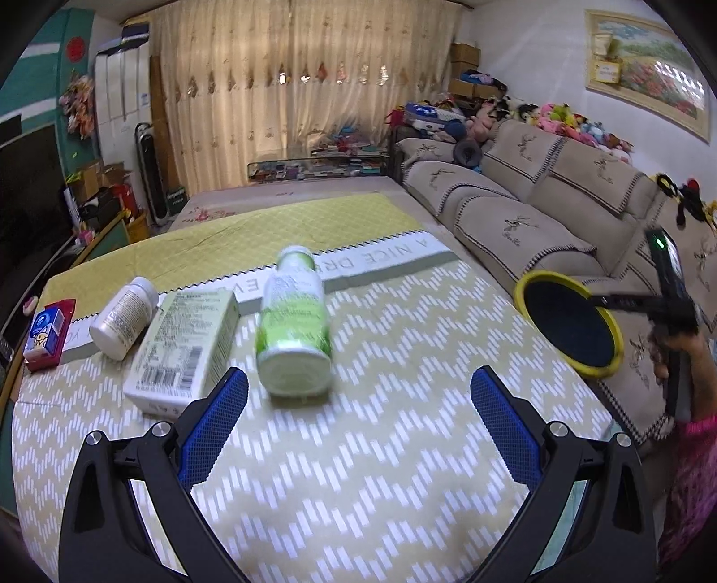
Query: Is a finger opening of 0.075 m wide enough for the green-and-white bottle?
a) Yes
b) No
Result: a
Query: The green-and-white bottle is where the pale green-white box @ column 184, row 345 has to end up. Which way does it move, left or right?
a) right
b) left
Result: a
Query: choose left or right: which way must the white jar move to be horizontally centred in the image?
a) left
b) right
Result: b
